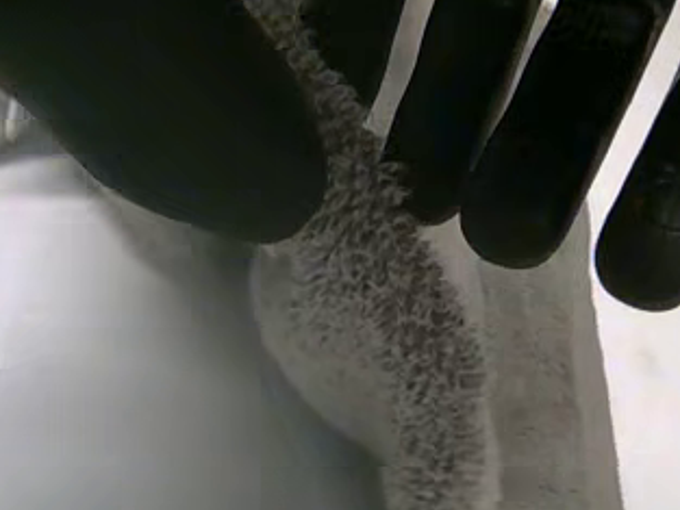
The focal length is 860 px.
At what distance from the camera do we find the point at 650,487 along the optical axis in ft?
1.11

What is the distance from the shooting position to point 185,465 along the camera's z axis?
23.4 cm

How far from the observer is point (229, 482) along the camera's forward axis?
23.8 centimetres

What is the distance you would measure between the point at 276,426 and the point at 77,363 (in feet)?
0.20

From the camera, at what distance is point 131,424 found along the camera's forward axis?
0.23 m

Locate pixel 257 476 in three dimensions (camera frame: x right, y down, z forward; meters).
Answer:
(-0.023, 0.063, 0.243)

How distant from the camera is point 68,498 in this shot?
216 millimetres

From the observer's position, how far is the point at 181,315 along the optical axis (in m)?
0.26

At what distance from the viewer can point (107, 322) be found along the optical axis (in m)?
0.24

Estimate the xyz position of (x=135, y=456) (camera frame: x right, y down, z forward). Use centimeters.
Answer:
(-5.4, 5.4, 22.9)

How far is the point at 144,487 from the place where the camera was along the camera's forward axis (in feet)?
0.74

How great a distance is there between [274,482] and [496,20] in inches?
5.98

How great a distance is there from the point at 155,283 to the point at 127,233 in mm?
18

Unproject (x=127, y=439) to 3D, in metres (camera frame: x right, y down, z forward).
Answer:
(-0.057, 0.049, 0.231)

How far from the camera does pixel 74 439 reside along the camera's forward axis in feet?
0.74
